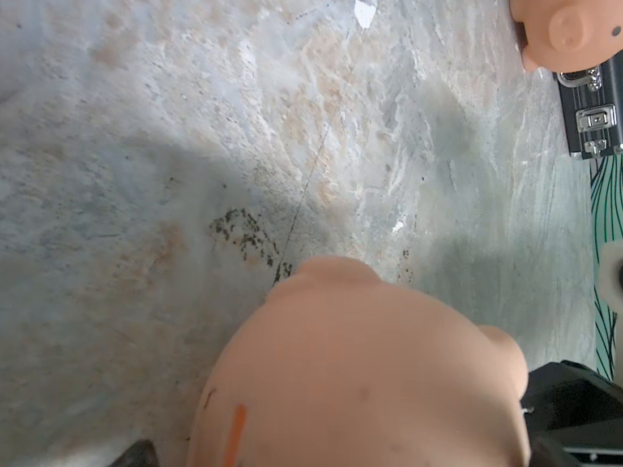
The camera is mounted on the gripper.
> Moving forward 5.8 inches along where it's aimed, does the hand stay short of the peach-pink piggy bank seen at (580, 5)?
Yes
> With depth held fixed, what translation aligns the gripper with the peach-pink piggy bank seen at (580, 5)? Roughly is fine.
Right by 8 inches, then up by 4 inches
